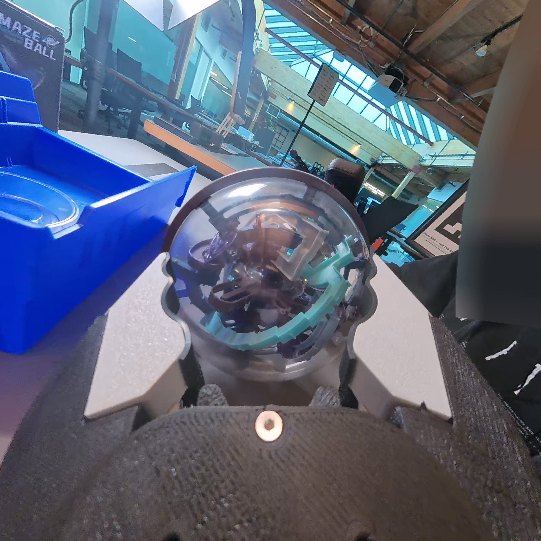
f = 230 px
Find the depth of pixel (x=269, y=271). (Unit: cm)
13.0 centimeters
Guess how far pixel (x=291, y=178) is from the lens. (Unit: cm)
13.0 centimeters
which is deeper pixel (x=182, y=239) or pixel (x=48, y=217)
pixel (x=48, y=217)
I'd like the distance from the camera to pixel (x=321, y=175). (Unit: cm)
458.9 centimeters
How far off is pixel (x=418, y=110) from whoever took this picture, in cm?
444.6 centimeters
